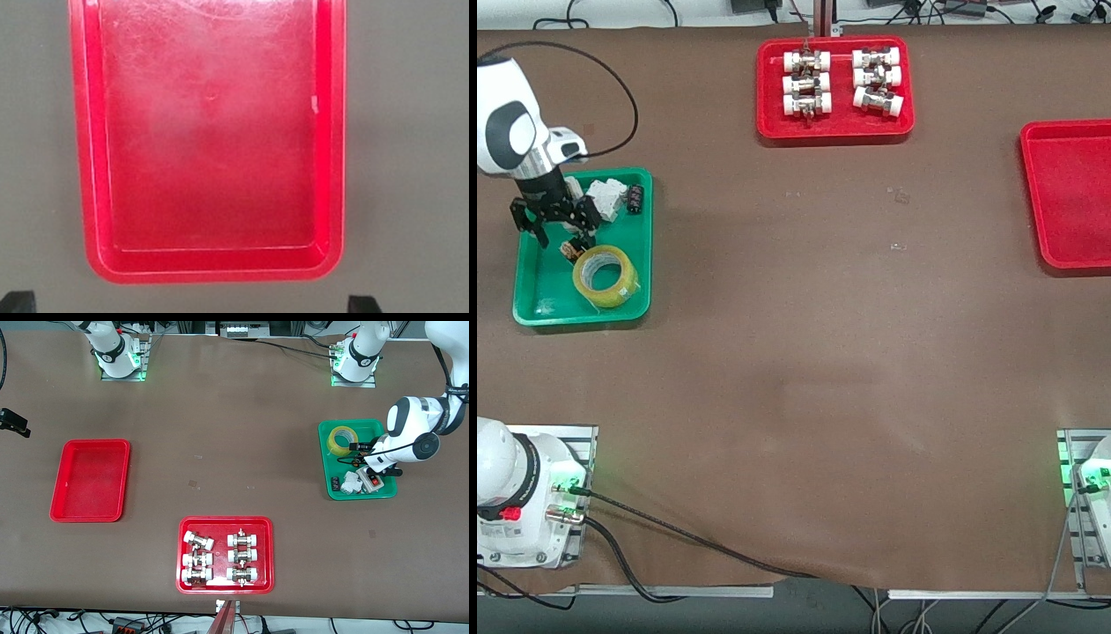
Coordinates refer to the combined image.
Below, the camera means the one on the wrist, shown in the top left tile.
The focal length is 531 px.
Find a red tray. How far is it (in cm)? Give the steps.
Location: (208, 127)
Opposite edges: (76, 120), (344, 113)
Apparent span = √((344 - 76)² + (120 - 113)²) = 268 px
True span ≈ 26.5 cm
Depth = focal length · true span / apparent span = 531 · 26.5 / 268 = 52.5 cm
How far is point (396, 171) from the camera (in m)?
0.558
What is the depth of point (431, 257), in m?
0.573
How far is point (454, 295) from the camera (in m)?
0.580
